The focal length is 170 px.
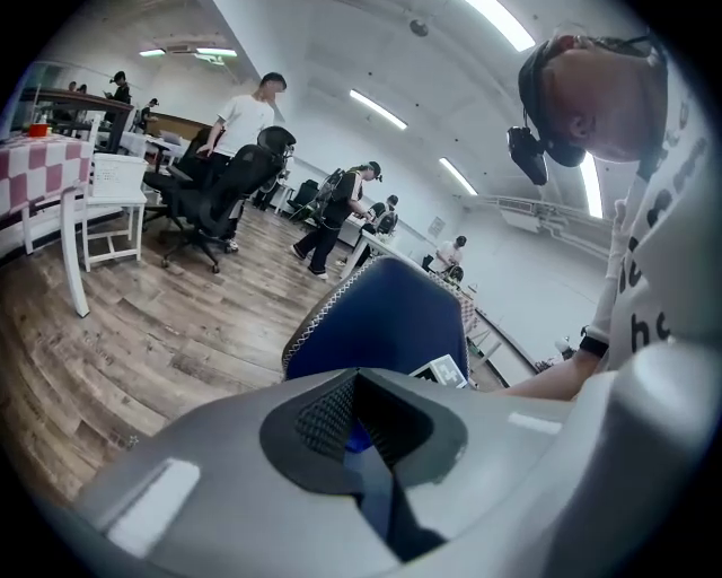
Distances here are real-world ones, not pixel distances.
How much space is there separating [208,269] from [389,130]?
486.0cm

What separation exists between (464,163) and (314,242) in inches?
156.27

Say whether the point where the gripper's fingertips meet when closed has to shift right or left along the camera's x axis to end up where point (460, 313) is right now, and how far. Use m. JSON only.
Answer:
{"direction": "right", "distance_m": 0.270}

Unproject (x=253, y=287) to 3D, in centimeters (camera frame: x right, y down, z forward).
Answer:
(-84.5, 1.5, 128.8)

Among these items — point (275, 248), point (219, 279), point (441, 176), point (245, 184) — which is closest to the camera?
point (245, 184)

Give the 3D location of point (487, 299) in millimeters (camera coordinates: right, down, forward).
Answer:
(3082, 331, 3373)

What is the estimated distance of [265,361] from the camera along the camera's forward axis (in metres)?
0.84

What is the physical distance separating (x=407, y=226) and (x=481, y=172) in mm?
2480

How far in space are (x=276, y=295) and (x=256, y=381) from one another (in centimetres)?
79.5

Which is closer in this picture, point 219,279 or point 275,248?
point 219,279

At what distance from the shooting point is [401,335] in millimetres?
324

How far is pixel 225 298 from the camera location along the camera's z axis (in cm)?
101.2

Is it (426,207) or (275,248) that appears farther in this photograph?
(426,207)

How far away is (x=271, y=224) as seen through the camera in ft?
9.69

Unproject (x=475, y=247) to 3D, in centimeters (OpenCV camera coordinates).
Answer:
(339.4, -106.8, 417.6)

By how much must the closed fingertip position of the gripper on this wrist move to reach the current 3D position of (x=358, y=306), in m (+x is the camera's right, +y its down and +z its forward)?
(-0.003, -0.018, 0.177)

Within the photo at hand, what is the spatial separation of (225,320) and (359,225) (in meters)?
4.01

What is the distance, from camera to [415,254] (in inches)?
211.93

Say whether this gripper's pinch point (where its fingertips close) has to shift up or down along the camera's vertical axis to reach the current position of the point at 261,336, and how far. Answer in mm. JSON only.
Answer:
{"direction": "down", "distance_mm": 267}

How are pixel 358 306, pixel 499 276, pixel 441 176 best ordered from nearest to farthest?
pixel 358 306 < pixel 499 276 < pixel 441 176

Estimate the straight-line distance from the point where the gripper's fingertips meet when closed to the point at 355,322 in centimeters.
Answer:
17.4

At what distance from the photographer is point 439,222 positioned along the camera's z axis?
495.2cm

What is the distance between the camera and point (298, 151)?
3.54m

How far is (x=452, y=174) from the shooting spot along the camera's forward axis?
3.72 m

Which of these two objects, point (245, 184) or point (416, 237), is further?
point (416, 237)

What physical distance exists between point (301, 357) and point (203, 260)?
60.96 inches

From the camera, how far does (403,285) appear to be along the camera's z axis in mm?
331
